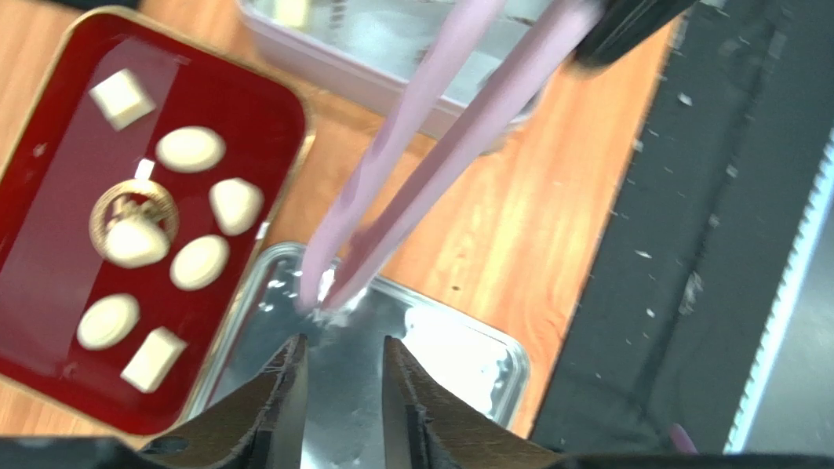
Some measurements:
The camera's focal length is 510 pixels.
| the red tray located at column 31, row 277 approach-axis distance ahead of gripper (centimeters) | 13.2 |
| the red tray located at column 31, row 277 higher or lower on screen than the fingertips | higher |
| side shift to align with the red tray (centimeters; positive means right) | -20.4 |
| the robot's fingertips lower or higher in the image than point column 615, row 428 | higher |
